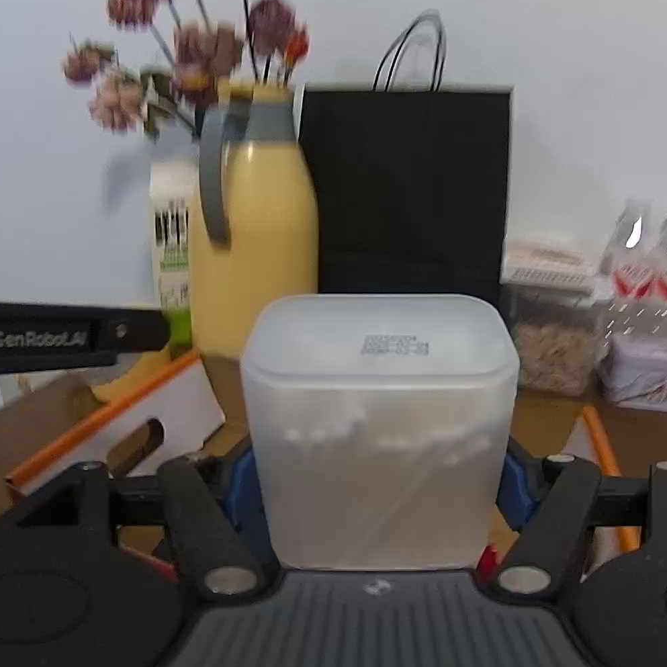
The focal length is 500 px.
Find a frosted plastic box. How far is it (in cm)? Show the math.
Location: (380, 402)
Edge pixels: (251, 432), (508, 432)
Apparent size = 508 - 251 = 257 px
Actual size ≈ 5.2 cm
Depth = focal length * actual size / apparent size = 500 * 5.2 / 257 = 10.1 cm
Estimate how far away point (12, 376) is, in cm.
103.4
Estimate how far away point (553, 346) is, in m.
0.52
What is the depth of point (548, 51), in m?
0.55
